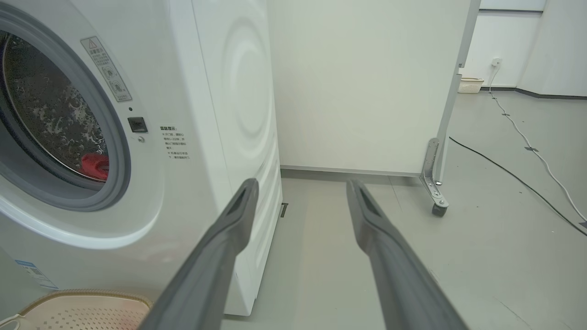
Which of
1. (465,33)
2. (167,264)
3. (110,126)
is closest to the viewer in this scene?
(110,126)

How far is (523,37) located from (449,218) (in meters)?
2.789

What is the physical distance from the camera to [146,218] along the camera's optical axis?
36.7cm

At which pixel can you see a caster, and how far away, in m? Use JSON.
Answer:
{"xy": [438, 208], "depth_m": 0.744}

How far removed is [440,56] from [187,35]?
2.396 feet

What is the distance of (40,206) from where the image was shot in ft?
1.308

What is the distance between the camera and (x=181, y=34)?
0.228 meters

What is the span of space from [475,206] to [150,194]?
99.9 cm

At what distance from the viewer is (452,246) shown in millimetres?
646

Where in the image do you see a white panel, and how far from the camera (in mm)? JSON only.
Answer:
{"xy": [367, 92], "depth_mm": 745}

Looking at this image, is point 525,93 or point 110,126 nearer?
point 110,126

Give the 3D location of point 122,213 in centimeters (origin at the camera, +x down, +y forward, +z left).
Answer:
(8.4, 37.8, 29.0)

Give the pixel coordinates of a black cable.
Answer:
(505, 169)

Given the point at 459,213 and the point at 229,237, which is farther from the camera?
the point at 459,213

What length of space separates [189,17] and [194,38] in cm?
2.1

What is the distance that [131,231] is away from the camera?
38.9 cm

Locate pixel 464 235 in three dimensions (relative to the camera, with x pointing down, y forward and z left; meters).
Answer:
(0.221, 0.678, -0.535)

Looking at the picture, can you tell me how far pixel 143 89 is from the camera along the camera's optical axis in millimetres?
249

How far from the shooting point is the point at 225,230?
2.87 inches

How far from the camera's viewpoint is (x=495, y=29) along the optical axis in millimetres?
2186
